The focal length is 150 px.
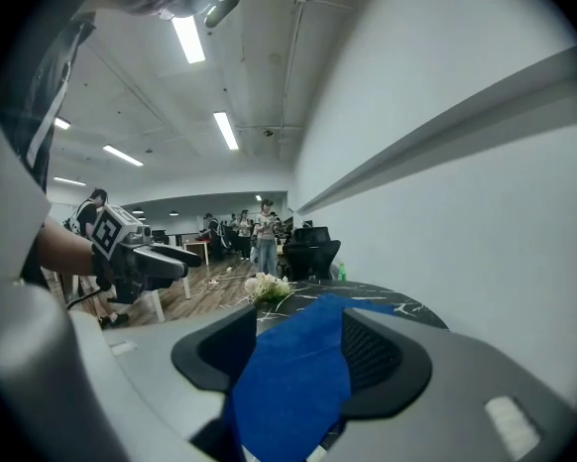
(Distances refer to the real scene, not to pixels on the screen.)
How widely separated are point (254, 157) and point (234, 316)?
15.534 feet

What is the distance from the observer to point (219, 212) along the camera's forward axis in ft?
15.913

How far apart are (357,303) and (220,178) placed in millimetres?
4655

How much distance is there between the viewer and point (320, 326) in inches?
15.68

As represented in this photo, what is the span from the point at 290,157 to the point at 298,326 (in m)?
4.405

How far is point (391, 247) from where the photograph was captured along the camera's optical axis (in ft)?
3.111

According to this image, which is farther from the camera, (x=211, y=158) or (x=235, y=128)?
(x=211, y=158)

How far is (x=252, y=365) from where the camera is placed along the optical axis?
10.53 inches

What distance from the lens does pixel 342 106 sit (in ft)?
3.800

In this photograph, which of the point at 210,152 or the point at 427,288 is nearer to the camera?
the point at 427,288

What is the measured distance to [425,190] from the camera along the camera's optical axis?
0.628m

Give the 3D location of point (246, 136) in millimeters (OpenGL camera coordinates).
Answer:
(-1007, 2204, -3140)

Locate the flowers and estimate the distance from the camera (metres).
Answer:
(266, 286), 0.578 metres

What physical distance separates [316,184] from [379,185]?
1.229 m

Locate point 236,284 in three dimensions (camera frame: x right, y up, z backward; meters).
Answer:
(-1.032, -1.032, -2.780)

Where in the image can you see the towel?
(296, 381)

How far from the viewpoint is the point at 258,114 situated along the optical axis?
8.279 ft

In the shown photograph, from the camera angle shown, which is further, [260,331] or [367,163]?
[367,163]

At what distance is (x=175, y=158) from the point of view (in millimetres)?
3760
